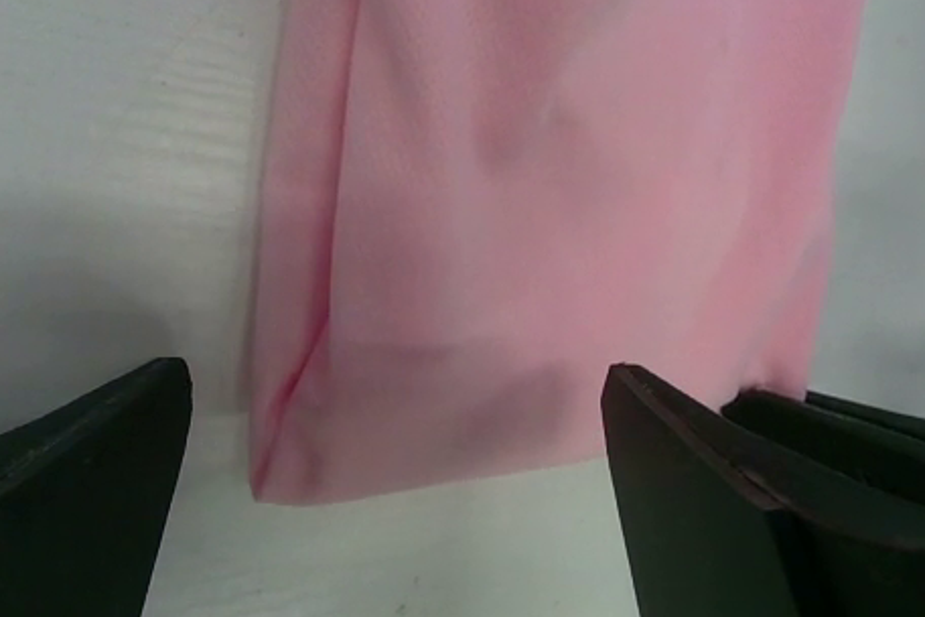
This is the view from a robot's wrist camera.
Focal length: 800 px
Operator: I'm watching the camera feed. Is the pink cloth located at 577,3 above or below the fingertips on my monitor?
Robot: Above.
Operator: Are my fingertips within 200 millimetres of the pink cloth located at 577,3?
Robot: Yes.
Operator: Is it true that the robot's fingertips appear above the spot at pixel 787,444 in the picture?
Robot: Yes.
